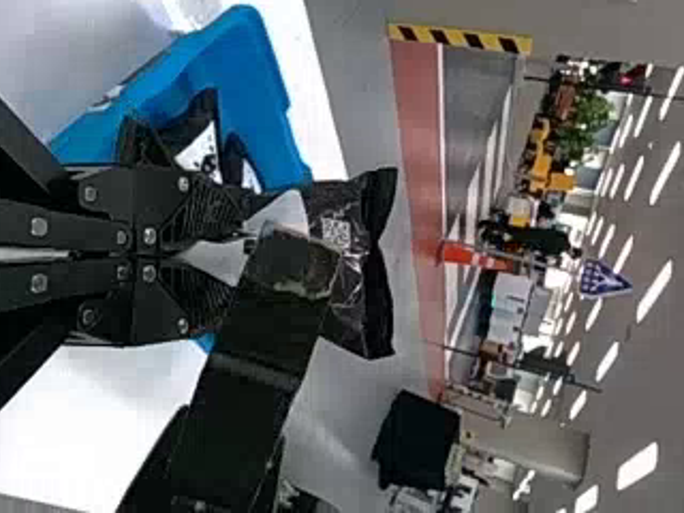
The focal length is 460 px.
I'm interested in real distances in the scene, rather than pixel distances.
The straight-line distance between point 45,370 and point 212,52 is 32.2 cm.
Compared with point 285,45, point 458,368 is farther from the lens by 693.7 cm.
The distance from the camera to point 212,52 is 45.3 cm.
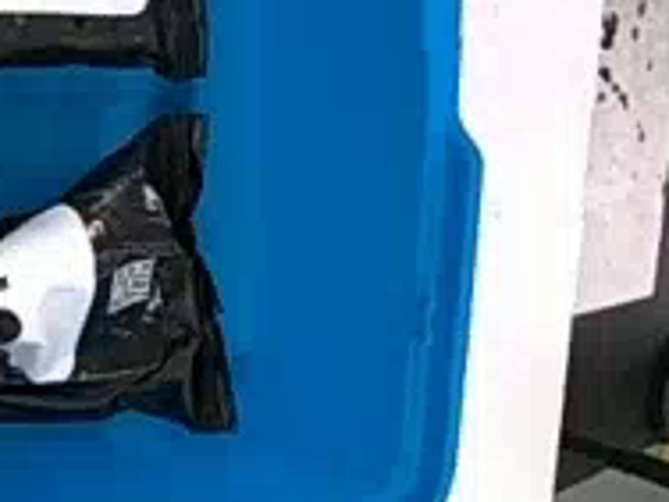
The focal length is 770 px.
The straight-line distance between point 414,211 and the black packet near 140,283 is 7.9 cm.
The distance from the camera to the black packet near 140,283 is 20.2 cm.
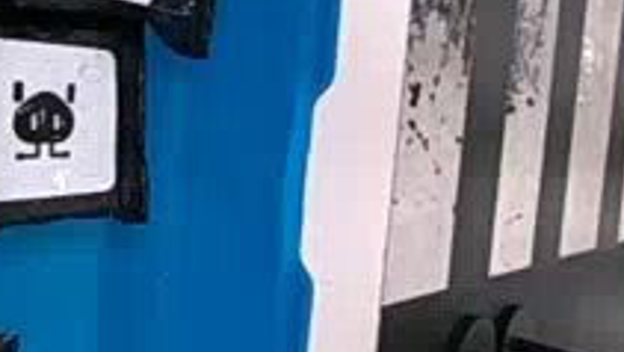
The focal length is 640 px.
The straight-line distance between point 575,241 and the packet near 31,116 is 329.4 cm.
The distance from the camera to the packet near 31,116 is 22.7 cm.
